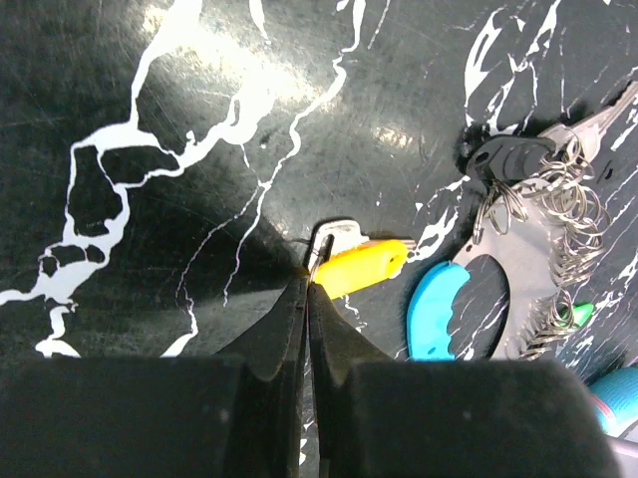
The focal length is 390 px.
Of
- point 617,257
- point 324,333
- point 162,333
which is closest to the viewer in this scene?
point 324,333

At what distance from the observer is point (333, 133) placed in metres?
0.129

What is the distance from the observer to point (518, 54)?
14.7 cm

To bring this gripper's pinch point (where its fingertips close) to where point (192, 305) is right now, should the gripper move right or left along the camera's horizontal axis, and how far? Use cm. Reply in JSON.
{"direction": "left", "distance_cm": 4.0}

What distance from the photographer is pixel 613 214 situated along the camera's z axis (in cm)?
25.3

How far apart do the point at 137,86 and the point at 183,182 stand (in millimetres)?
29

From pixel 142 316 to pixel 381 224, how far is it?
0.096 meters

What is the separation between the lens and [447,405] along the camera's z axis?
0.031m

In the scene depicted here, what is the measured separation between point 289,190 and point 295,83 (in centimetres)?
3.5

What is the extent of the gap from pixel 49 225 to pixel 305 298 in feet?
0.244

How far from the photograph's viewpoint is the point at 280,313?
0.346 feet

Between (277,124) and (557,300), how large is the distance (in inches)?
9.92

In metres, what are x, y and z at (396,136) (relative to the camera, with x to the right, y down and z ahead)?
(0.031, -0.038, 0.141)

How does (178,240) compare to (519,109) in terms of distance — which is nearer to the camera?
(178,240)

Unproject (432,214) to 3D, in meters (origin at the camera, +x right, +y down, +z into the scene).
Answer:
(0.053, -0.012, 0.171)

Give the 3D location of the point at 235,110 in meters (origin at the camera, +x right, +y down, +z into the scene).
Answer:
(-0.022, -0.038, 0.111)

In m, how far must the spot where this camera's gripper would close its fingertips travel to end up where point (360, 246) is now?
0.028

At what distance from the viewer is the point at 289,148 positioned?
4.90 inches

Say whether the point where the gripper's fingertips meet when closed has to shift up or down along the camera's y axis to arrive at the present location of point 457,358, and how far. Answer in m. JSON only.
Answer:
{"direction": "down", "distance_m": 0.057}

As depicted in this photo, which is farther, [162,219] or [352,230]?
[352,230]

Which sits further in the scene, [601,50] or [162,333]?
[601,50]

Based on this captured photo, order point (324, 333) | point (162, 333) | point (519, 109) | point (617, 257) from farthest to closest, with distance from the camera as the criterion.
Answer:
point (617, 257), point (519, 109), point (162, 333), point (324, 333)

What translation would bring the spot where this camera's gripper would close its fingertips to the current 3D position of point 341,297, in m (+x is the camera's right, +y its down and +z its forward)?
(0.015, 0.006, 0.022)

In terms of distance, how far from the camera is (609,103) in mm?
189

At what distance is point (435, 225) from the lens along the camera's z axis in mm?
175

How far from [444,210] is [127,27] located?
0.136 meters

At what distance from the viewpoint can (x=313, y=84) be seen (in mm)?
117
